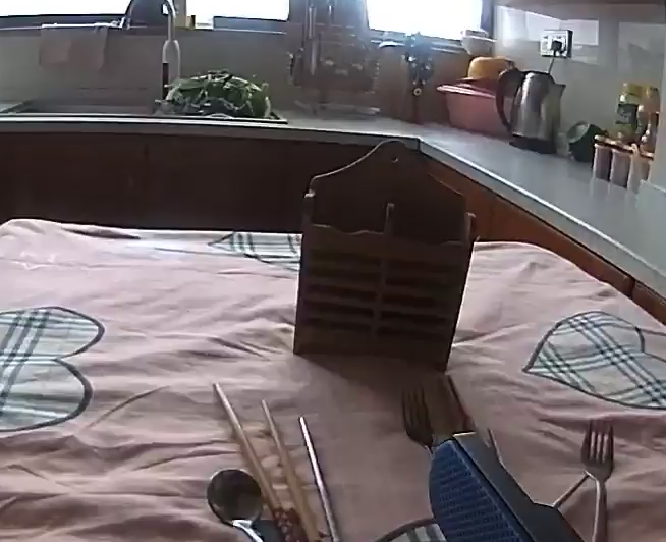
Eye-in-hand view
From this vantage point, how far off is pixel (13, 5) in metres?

Somewhere near 1.95m.

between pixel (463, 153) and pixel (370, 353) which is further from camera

I think pixel (463, 153).

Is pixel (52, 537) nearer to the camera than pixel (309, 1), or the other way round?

Looks like pixel (52, 537).

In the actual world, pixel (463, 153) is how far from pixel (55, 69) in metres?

Estimated: 1.34m.

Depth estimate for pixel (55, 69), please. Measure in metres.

That's 1.86m.

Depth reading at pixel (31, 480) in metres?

0.33m, roughly.

